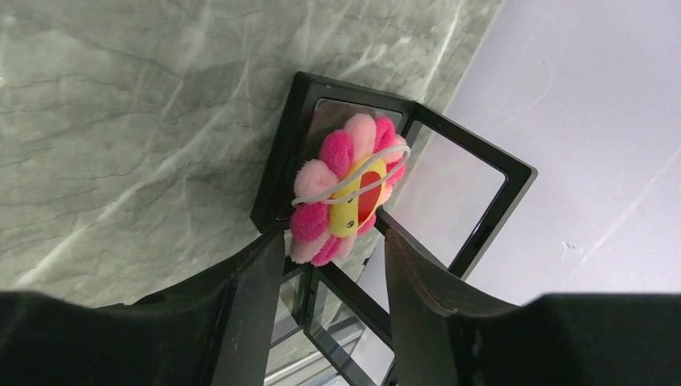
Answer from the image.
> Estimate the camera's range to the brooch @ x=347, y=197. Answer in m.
Approx. 0.143m.
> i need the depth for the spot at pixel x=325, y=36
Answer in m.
Approx. 0.128m.
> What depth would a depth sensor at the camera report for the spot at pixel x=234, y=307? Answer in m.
Approx. 0.082m.
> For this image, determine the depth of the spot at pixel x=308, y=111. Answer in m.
Approx. 0.131m.
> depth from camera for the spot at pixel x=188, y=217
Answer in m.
Approx. 0.133m.
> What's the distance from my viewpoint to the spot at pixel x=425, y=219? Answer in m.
Approx. 0.295m.
